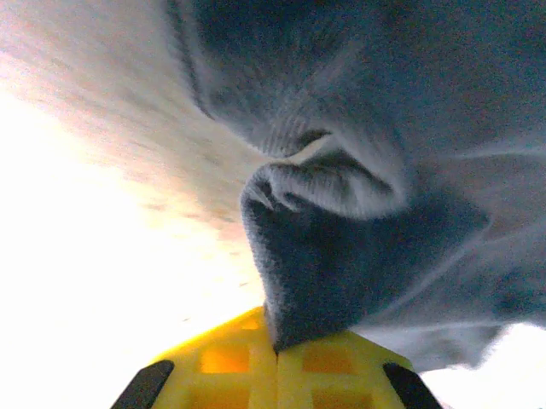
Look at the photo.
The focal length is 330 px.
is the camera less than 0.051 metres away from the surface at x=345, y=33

no

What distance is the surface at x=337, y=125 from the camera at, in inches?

3.3 inches

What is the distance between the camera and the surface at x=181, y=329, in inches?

5.1 inches

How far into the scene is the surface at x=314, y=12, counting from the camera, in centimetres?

7.1 centimetres

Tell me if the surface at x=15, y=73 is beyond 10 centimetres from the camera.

no

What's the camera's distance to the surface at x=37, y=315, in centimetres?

10.0 centimetres

